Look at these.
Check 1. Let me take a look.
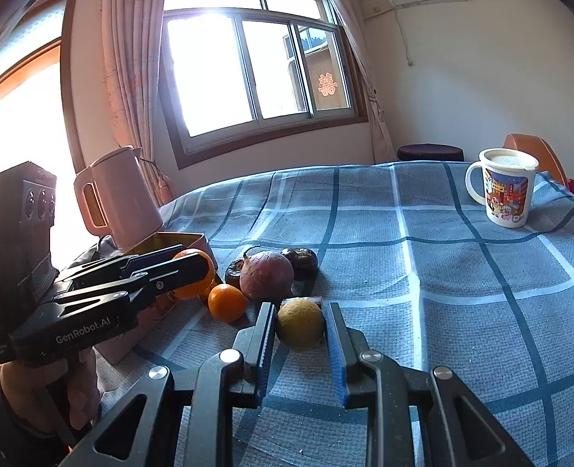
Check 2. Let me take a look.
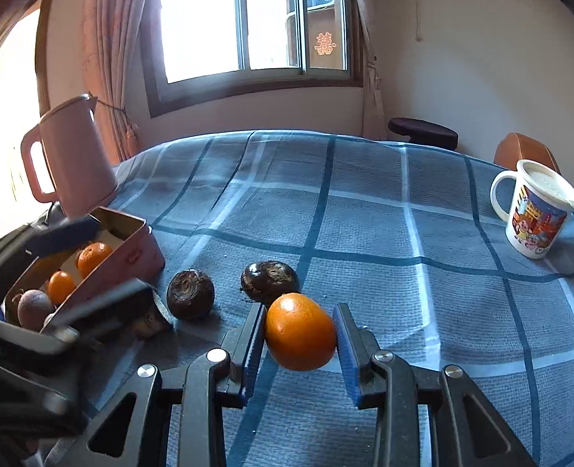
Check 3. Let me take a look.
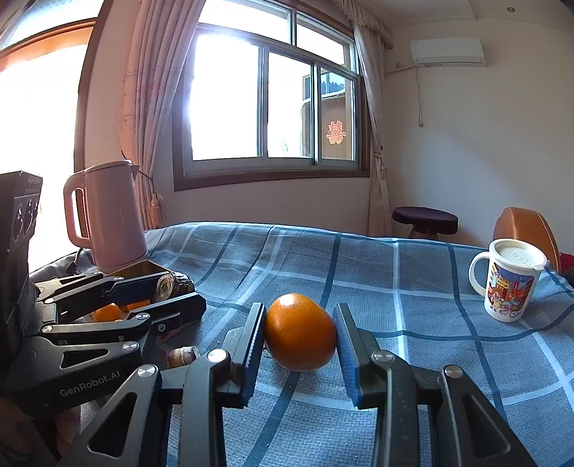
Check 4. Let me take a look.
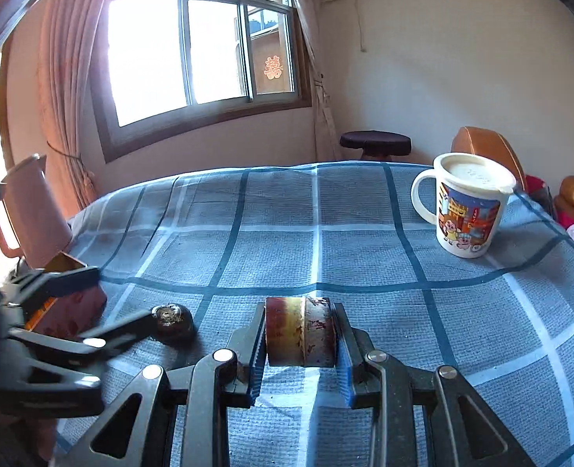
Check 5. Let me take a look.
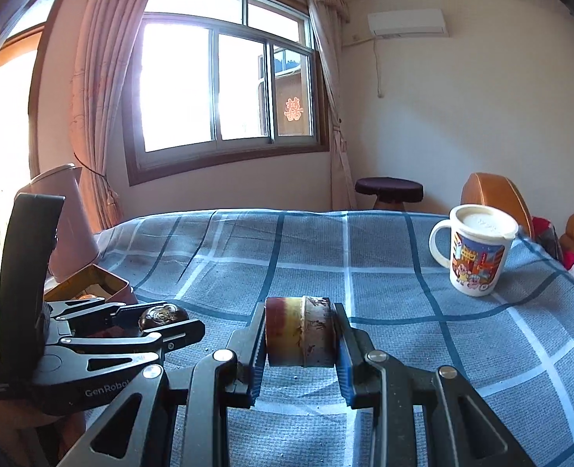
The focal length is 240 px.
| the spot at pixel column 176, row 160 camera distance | 123.1 cm |
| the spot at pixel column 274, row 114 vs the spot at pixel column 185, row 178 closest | The spot at pixel column 185, row 178 |
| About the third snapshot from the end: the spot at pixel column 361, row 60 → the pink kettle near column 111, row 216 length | 236.7 cm |
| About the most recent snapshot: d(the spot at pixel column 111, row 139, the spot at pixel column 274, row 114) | 123.2 cm |
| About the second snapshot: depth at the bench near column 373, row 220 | 25.0 cm |
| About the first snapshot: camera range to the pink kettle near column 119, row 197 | 43.5 cm |
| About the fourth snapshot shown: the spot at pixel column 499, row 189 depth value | 15.5 cm |
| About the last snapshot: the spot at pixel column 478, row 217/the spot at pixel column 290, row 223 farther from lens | The spot at pixel column 290, row 223 |
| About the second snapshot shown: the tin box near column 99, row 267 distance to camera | 14.9 cm |
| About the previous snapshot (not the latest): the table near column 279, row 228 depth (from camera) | 29.5 cm |
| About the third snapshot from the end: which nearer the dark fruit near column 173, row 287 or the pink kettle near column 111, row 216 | The dark fruit |
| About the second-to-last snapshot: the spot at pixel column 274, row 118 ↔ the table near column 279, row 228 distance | 172.4 cm |
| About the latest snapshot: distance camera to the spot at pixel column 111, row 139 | 85.4 cm |
